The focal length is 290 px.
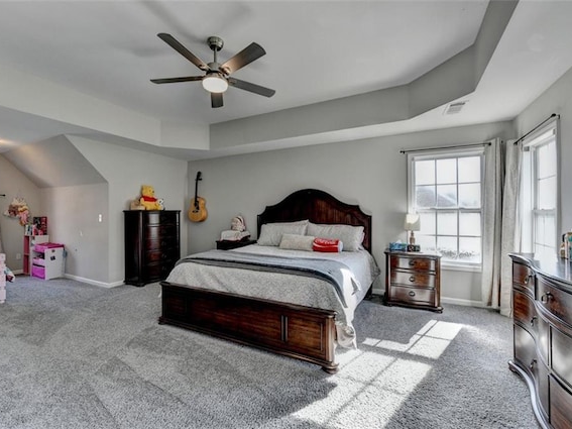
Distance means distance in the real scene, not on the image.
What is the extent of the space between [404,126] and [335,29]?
1.89 metres

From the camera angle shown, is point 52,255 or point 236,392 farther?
point 52,255

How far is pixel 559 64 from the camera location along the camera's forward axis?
89.7 inches

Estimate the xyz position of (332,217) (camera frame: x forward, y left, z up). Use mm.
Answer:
(4614, -736, -50)

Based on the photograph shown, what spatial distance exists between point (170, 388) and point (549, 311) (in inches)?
95.5

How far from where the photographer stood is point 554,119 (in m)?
2.53

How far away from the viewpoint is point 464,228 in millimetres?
4034

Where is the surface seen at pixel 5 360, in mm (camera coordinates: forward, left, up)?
(2376, 2427, -1265)

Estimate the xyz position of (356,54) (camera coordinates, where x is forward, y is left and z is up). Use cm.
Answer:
(286, -69, 159)

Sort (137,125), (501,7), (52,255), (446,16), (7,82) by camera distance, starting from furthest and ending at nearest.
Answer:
1. (52,255)
2. (137,125)
3. (7,82)
4. (446,16)
5. (501,7)

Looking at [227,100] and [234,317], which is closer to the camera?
[234,317]

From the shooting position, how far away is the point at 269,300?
101 inches

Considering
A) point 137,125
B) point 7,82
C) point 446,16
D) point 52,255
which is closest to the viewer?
point 446,16

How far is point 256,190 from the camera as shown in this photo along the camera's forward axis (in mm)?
5330

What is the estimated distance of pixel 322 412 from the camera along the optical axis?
72.5 inches

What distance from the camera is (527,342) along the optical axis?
7.05 ft

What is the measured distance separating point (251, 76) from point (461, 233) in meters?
3.46

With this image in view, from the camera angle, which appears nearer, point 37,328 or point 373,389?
point 373,389

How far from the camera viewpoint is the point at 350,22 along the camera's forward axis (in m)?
2.40

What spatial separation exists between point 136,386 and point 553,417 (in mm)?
2573

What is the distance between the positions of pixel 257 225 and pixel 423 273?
279 cm

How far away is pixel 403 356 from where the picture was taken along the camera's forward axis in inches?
100

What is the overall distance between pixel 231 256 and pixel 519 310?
263 cm
